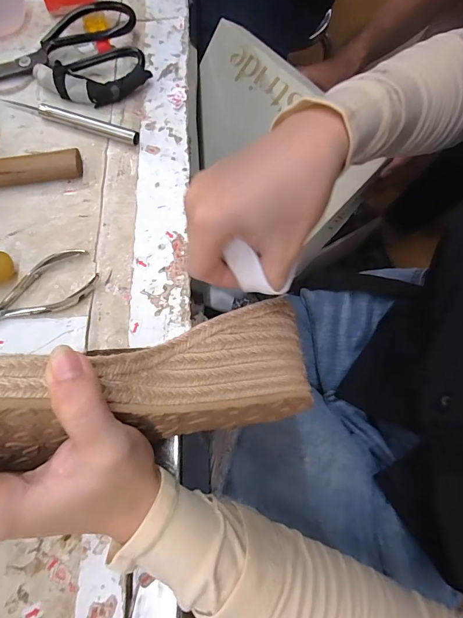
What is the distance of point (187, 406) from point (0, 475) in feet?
0.30

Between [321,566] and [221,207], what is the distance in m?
0.21

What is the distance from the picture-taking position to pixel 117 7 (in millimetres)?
328

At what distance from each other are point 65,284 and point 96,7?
0.967ft

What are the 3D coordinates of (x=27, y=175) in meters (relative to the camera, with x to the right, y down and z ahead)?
(-0.172, -0.113, 0.280)

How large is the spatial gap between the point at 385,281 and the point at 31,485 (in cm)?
36.1

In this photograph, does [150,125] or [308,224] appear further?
[150,125]

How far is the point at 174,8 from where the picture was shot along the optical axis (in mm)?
359

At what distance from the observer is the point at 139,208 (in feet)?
0.94

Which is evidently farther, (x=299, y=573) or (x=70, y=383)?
(x=299, y=573)

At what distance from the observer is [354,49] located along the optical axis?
0.53 metres

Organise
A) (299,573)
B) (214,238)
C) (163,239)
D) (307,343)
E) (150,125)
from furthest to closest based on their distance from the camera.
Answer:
(307,343)
(150,125)
(163,239)
(299,573)
(214,238)

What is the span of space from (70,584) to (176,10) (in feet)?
1.65

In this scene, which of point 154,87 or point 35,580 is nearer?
point 35,580

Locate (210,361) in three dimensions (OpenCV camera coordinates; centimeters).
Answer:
(-1.4, 3.1, 22.8)

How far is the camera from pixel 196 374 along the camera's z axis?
0.726ft

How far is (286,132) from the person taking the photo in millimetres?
201

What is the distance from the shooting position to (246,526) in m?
0.22

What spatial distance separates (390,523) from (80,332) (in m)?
0.29

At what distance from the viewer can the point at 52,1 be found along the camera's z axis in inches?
13.00

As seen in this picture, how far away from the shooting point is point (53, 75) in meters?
0.30

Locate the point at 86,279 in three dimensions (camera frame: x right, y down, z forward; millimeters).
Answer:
(-112, -24, 268)

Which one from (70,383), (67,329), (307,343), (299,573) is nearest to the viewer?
(70,383)
